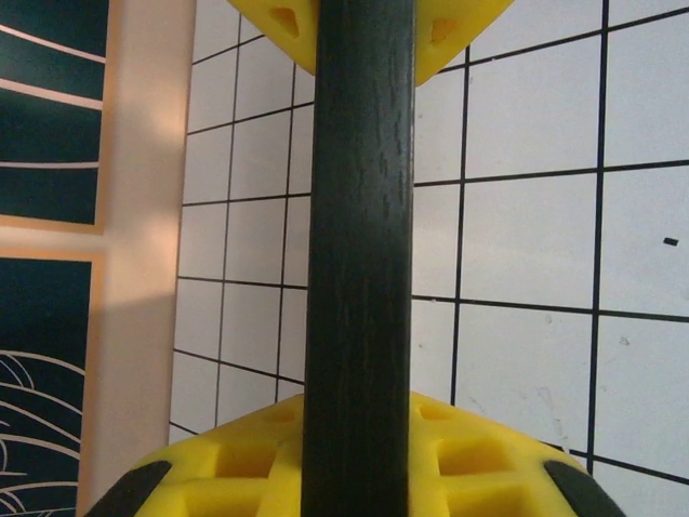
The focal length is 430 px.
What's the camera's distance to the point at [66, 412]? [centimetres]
Close to 48.1 centimetres.
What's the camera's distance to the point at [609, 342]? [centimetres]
Close to 28.9 centimetres.
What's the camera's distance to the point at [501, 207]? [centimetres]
Close to 33.7 centimetres.
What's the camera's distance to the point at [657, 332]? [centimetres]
Close to 27.4 centimetres.
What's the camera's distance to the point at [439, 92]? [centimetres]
Close to 37.4 centimetres.
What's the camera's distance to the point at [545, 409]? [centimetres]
Close to 31.0 centimetres.
